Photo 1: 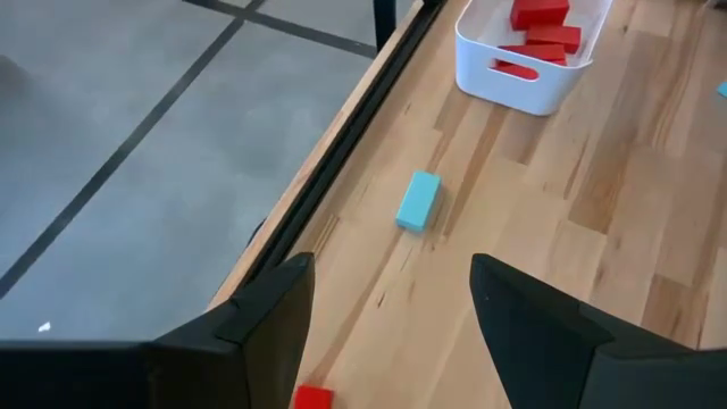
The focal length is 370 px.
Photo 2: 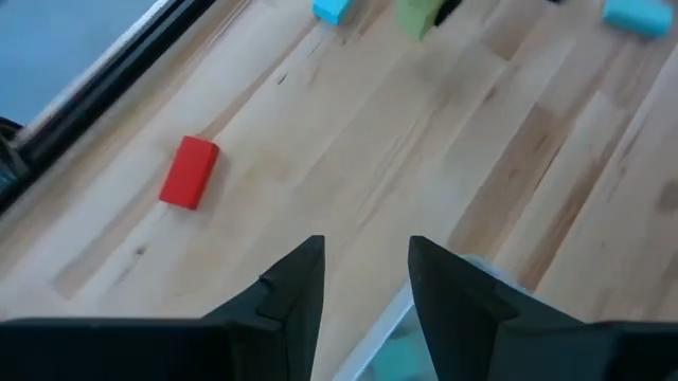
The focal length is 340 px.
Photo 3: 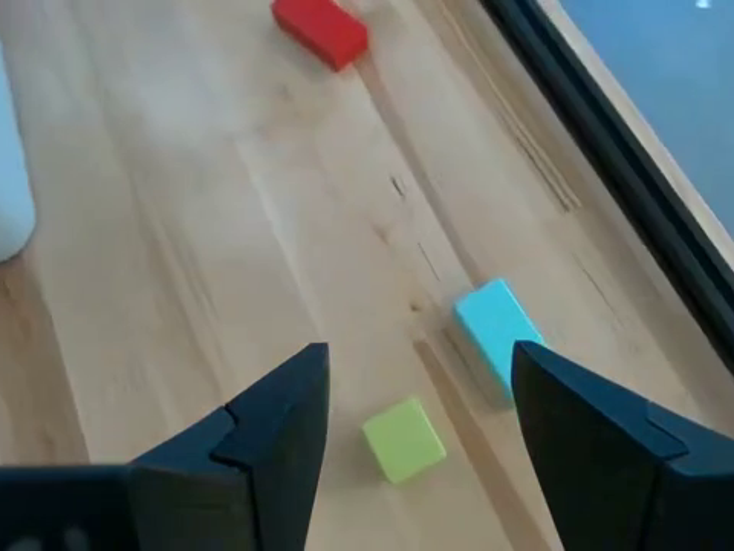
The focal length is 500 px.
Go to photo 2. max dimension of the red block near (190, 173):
6.0 centimeters
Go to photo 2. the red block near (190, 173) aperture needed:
3.1 centimeters
